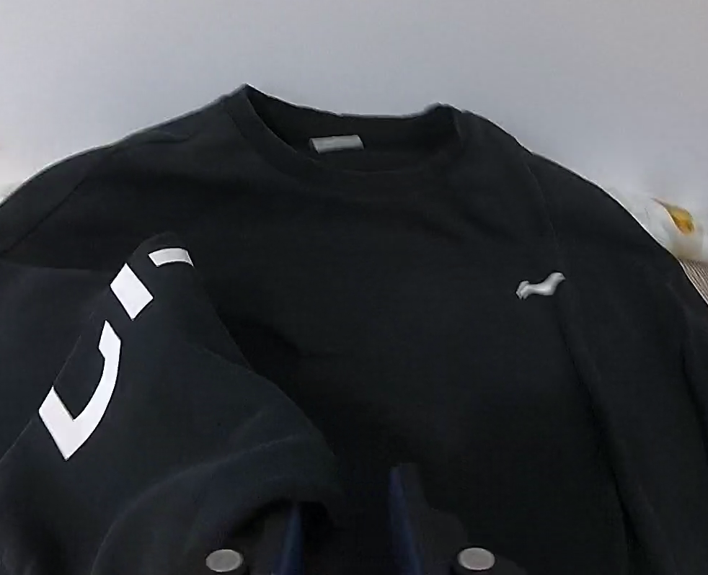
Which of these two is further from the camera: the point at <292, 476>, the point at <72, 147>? The point at <72, 147>
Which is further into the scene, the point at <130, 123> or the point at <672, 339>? The point at <130, 123>
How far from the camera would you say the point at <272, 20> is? 27.8 centimeters
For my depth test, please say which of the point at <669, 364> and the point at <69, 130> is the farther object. The point at <69, 130>
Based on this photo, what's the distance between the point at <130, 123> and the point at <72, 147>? 5.6 centimeters
